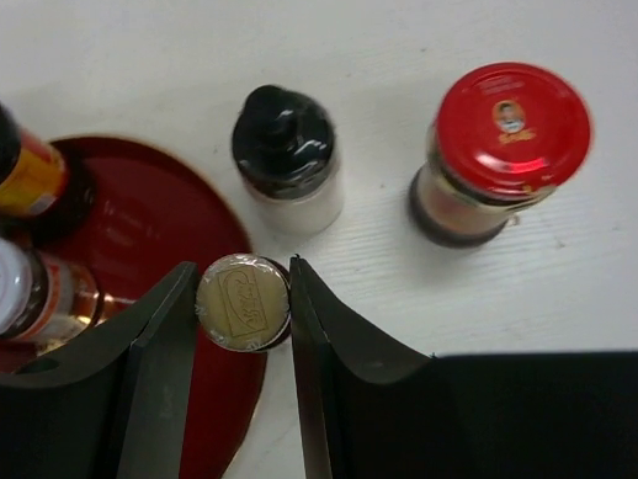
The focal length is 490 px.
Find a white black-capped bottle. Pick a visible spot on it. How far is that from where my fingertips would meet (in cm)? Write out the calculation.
Where the fingertips would meet: pixel (243, 272), depth ≈ 14.9 cm
White black-capped bottle: pixel (286, 150), depth ≈ 25.0 cm
Ahead = object depth − fingertip depth = 25.0 − 14.9 = 10.1 cm
Right of the fingertips ≈ 1.9 cm
Down from the fingertips ≈ -5.0 cm
Straight-line distance = √(ahead² + right² + down²) = √(10.1² + 1.9² + (-5.0)²) = 11.4 cm
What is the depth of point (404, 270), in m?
0.336
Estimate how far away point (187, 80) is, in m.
0.410
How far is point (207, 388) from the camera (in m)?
0.333
